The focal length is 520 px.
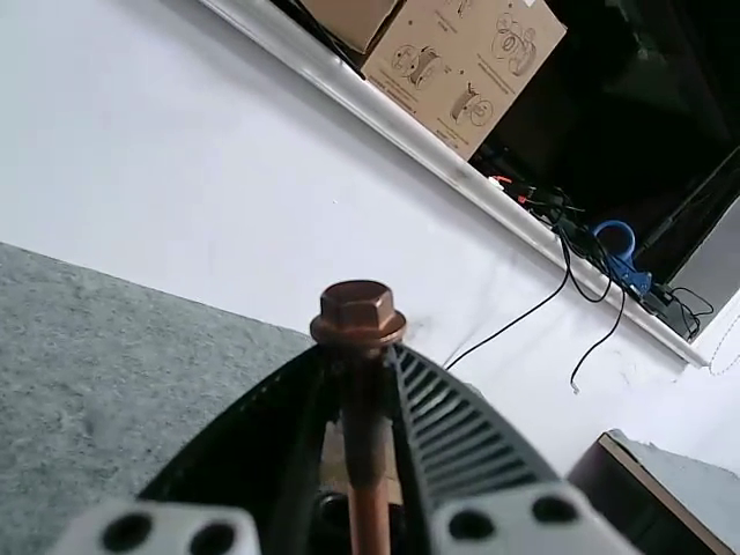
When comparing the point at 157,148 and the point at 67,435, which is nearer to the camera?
the point at 67,435

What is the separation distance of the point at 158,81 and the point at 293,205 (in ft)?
0.539

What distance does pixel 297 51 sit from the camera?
0.439 meters

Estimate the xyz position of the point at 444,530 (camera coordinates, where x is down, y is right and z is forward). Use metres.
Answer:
(0.037, 0.011, 0.076)

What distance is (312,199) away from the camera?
529mm

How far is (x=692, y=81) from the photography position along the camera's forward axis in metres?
1.115

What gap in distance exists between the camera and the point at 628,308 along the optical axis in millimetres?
889

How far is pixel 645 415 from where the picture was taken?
116.9cm

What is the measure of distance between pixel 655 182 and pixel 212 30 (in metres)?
1.107

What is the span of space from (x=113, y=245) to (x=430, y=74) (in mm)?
334

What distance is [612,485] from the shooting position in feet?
3.669

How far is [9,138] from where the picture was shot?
0.374m

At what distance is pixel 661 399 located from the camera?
116.9 cm

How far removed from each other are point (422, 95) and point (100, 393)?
0.386m

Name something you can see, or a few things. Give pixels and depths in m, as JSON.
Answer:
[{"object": "copper bolt", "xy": [360, 318], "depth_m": 0.122}]

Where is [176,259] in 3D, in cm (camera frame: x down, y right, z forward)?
(-1.5, -18.1, 48.5)

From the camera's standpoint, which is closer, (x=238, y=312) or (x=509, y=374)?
(x=238, y=312)

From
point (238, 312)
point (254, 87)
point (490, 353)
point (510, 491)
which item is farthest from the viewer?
point (490, 353)
